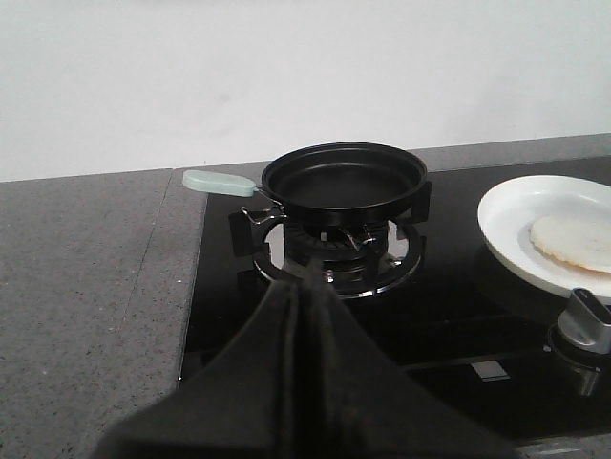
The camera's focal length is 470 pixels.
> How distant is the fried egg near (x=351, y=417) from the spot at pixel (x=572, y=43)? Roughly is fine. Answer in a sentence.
I can't tell, because I don't see any fried egg.
> The empty black frying pan: less than 1m from camera?
Yep
> Is there a plate in view?
Yep
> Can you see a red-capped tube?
Nope
